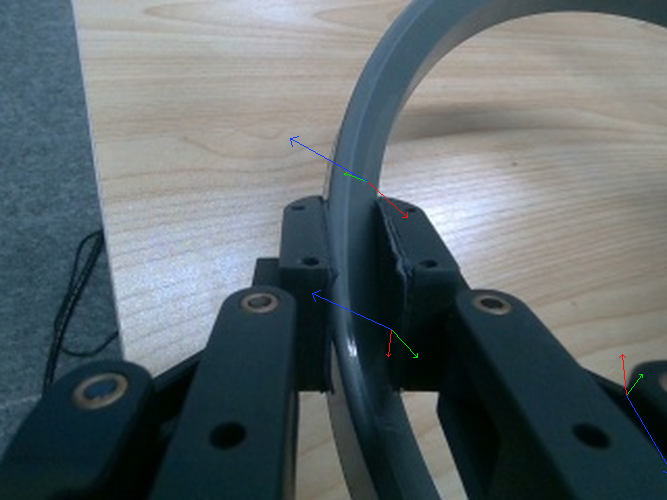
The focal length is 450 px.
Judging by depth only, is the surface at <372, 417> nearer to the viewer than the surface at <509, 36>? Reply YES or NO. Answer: YES
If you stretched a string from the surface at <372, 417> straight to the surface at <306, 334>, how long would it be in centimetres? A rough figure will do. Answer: 2
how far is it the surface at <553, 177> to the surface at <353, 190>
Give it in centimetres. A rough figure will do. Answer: 16
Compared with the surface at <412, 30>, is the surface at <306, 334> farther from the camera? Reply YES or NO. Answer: NO
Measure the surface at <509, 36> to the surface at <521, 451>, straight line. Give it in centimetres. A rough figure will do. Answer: 25
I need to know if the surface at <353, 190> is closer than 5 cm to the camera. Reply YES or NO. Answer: NO
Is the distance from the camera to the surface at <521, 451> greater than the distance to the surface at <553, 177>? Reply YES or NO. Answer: NO
